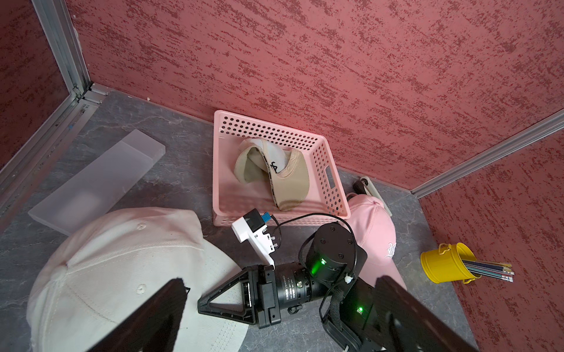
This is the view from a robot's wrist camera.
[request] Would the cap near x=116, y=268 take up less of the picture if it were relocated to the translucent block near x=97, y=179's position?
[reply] Yes.
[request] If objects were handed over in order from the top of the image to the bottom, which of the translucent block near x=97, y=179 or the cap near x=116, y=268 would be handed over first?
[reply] The translucent block.
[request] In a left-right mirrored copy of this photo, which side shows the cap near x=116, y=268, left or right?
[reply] Right.
